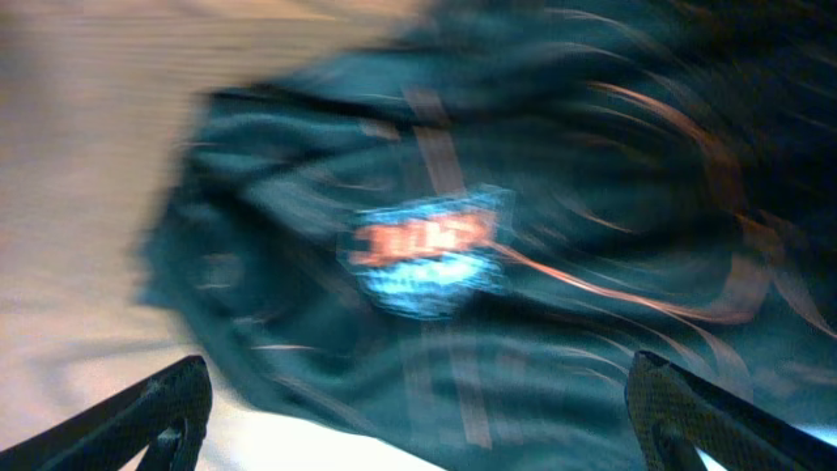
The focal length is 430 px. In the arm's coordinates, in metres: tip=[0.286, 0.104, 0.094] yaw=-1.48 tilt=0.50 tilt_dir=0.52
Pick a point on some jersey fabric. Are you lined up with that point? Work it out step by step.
Jersey fabric: at (589, 136)
Going straight down, the gripper lands at: (465, 313)
Error right in the picture ≈ 0.055 m
Error up in the picture ≈ 0.080 m
Picture right, in the arm's axes = (cos(yaw), sin(yaw)) = (cos(-1.48), sin(-1.48)) = (0.091, -0.996)
Picture up, in the arm's axes = (-sin(yaw), cos(yaw)) = (0.996, 0.091)
Move = error right × picture right + error up × picture up = 0.055 × (0.091, -0.996) + 0.080 × (0.996, 0.091) = (0.085, -0.048) m
Goal = tip + move = (0.286, 0.104) + (0.085, -0.048) = (0.371, 0.056) m
Length of the move = √(0.085² + (-0.048)²) = 0.098 m
Lined up (within 0.02 m)? 0.098 ≥ 0.02, so no
